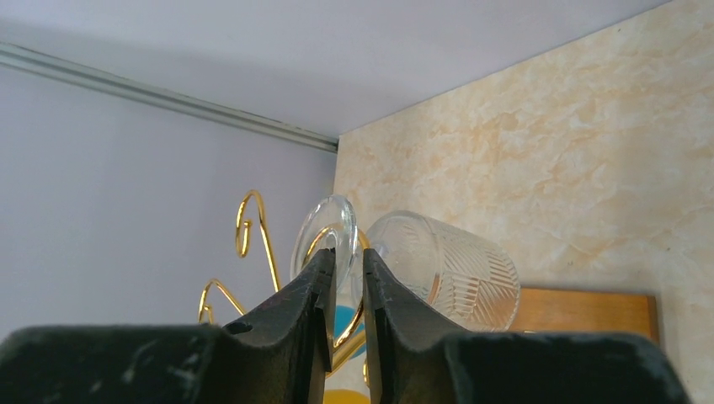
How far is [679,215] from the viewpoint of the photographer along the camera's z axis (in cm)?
32.1

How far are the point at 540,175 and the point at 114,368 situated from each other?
47.4 centimetres

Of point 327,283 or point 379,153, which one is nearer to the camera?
point 327,283

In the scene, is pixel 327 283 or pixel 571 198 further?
pixel 571 198

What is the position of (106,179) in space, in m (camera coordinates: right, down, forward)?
(-0.464, -0.046, 0.666)

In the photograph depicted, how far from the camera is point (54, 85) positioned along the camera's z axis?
0.629 m

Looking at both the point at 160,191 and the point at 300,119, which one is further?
the point at 300,119

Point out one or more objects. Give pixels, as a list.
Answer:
- wine glass (446,273)

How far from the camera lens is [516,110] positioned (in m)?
0.479

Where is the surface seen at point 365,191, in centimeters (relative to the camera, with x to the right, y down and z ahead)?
(1.7, -2.7, 75.0)

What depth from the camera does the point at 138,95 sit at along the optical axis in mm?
683

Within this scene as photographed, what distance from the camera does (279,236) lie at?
2.788 feet

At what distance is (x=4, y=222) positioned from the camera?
58.7 cm

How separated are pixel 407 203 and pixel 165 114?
0.514m

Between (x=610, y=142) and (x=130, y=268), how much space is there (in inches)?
30.64

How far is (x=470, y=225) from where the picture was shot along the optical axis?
51.3 cm

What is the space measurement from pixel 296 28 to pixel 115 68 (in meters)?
0.380

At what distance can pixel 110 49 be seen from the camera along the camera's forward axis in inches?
22.46
